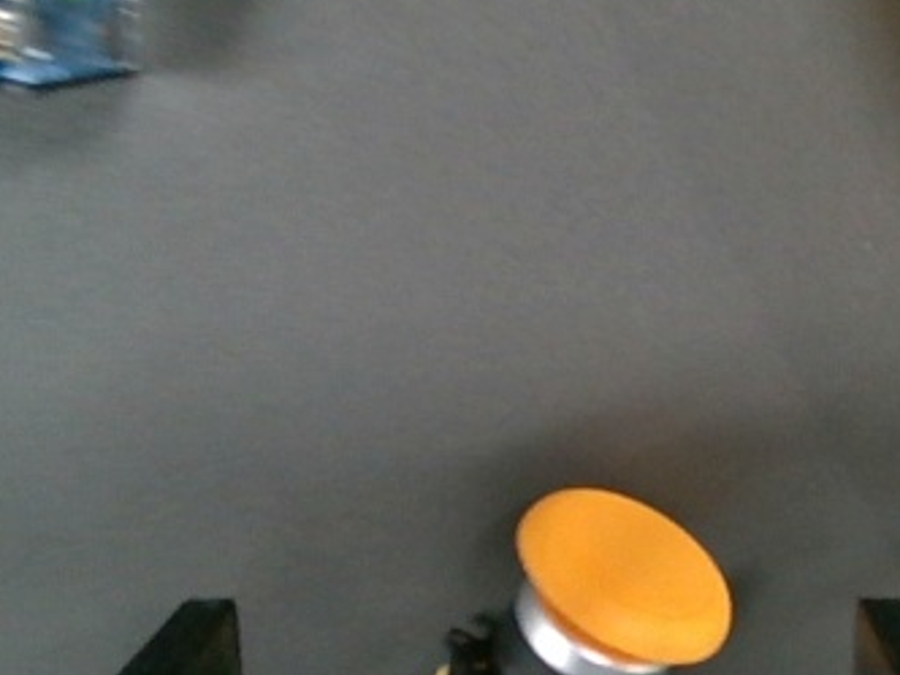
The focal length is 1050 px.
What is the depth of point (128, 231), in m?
0.186
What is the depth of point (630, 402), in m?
0.194
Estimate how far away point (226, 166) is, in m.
0.184
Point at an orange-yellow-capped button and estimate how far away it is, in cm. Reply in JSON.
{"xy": [622, 576], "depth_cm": 17.7}
